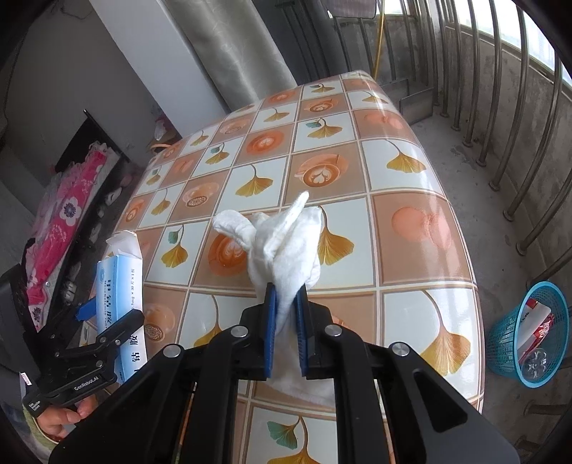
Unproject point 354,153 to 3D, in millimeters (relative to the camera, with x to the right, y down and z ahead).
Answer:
(91, -108, 259)

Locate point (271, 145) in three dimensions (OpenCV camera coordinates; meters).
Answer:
(-0.021, -0.152, 0.344)

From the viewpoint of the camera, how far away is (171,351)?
64mm

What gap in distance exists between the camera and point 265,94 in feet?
2.502

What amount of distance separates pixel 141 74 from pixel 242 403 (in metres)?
1.174

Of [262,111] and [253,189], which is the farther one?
[262,111]

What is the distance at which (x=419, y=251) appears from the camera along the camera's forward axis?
0.163 meters

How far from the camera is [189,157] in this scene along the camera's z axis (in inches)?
17.42

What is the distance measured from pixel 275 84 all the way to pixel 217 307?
0.878 m

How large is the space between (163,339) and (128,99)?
2140 millimetres

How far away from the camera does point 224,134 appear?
442 millimetres

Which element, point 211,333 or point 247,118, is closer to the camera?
point 211,333

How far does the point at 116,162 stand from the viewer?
1.685m

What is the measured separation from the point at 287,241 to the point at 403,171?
170 mm

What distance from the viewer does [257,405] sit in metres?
0.145

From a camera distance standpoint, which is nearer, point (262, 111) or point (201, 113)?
point (262, 111)

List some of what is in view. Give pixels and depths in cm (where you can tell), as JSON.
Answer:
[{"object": "white cloth glove", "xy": [282, 246], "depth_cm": 14.1}, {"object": "box", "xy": [123, 289], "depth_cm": 15.2}, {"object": "blue mesh basket", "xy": [526, 332]}]

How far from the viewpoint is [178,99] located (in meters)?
0.761
